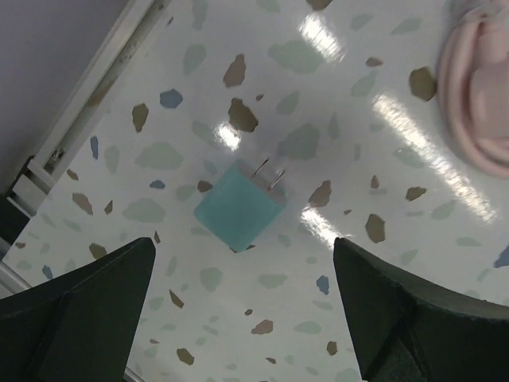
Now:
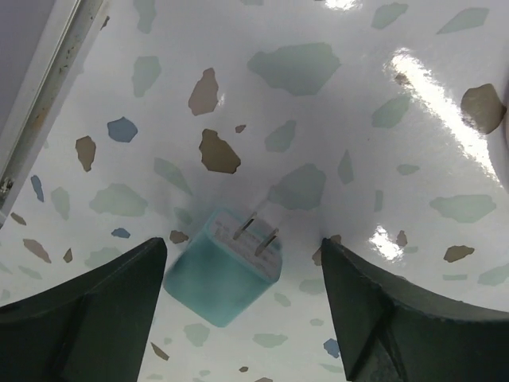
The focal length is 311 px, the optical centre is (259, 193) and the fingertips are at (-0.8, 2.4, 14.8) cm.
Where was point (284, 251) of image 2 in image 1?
[287, 195]
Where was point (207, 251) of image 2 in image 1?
[232, 182]
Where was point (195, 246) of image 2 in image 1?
[222, 181]
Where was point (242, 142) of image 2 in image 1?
[260, 108]
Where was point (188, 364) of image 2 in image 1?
[200, 310]
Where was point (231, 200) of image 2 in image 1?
[249, 152]
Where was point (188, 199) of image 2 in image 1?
[216, 153]
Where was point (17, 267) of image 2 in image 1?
[62, 220]
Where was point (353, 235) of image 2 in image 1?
[339, 179]
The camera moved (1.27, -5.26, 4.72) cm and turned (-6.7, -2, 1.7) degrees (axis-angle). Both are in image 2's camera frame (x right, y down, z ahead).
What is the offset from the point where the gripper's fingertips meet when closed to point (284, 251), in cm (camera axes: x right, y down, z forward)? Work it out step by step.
Same point in image 1: (287, 195)
Lens distortion: small
With the camera's turn undone = (287, 195) rotated by (6.7, 2, -1.7) degrees = (298, 157)
Shift in y = 157 - 251 = -94 px
Pixels from centre = 157 - 193 = -36 px
Depth = (focal length * move down - pixels from centre * move ahead) / shift = (311 * (-5.26) - (-36) * 4.72) / (-94) = (-1635.86 - (-169.92)) / (-94) = -1465.94 / (-94) = 15.6 cm
Right of the camera = (x - centre x) * depth / focal length = (284 - 259) * 15.6 / 311 = 1.3 cm
Down from the camera = (y - centre y) * depth / focal length = (251 - 193) * 15.6 / 311 = 2.9 cm
Offset = (right, down, depth) - fingertips = (1.3, 2.9, 15.6) - (-0.8, 2.4, 14.8) = (2.1, 0.5, 0.8) cm
Would closing now pinch that exact spot? maybe
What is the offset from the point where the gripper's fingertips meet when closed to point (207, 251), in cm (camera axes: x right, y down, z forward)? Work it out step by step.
Same point in image 1: (232, 182)
Lens distortion: small
With the camera's turn undone = (232, 182) rotated by (6.7, 2, -1.7) degrees = (242, 146)
Shift in y = 146 - 251 = -105 px
Pixels from centre = 146 - 193 = -47 px
Depth = (focal length * move down - pixels from centre * move ahead) / shift = (311 * (-5.26) - (-47) * 4.72) / (-105) = (-1635.86 - (-221.84)) / (-105) = -1414.02 / (-105) = 13.5 cm
Right of the camera = (x - centre x) * depth / focal length = (207 - 259) * 13.5 / 311 = -2.3 cm
Down from the camera = (y - centre y) * depth / focal length = (251 - 193) * 13.5 / 311 = 2.5 cm
Offset = (right, down, depth) - fingertips = (-2.3, 2.5, 13.5) - (-0.8, 2.4, 14.8) = (-1.5, 0.1, -1.3) cm
Would closing now pinch that exact spot? yes
